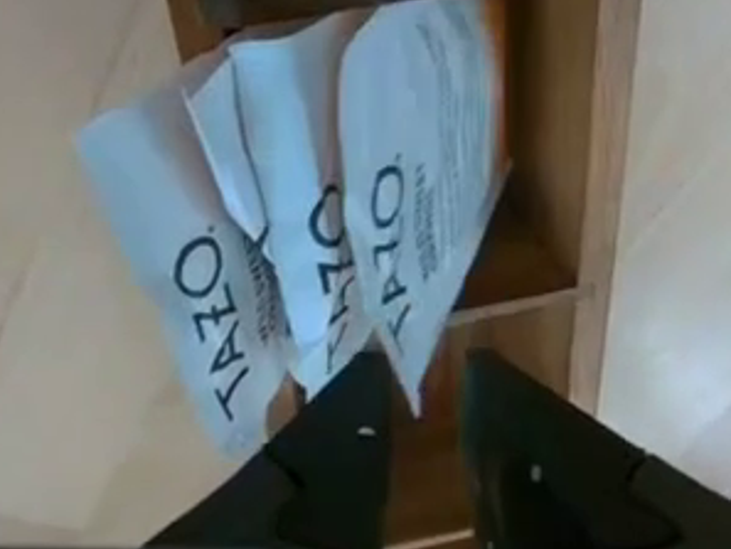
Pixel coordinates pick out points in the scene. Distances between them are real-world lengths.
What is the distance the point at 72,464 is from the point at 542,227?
0.151 m

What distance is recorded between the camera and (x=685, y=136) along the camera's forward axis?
0.703ft

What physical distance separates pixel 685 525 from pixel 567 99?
0.351 feet

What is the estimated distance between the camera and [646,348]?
0.260 metres

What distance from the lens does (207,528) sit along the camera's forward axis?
0.060 metres

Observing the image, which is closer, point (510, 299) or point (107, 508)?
point (510, 299)

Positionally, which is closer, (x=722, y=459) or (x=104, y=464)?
(x=104, y=464)

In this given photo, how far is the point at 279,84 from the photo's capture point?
101mm

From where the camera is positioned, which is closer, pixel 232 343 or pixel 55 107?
pixel 232 343

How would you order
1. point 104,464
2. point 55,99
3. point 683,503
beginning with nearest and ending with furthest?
point 683,503, point 55,99, point 104,464

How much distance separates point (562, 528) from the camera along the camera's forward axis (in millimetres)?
64

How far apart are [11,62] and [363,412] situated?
0.122 m

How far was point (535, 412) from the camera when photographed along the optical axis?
0.277ft

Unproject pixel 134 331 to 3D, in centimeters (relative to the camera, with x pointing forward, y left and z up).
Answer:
(20.9, 6.2, -1.5)

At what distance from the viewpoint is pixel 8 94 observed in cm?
16.5

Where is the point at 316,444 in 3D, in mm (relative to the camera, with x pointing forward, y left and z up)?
(76, 5, -16)

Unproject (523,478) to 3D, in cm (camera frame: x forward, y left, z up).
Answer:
(7.2, -1.4, -1.8)

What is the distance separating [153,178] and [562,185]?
0.094 metres

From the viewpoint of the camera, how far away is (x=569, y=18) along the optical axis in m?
0.145

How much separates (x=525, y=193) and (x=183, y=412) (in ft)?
0.387

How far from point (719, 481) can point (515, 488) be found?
10.90 inches

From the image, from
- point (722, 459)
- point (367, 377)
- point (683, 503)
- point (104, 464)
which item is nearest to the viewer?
point (683, 503)

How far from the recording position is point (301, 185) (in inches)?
4.23
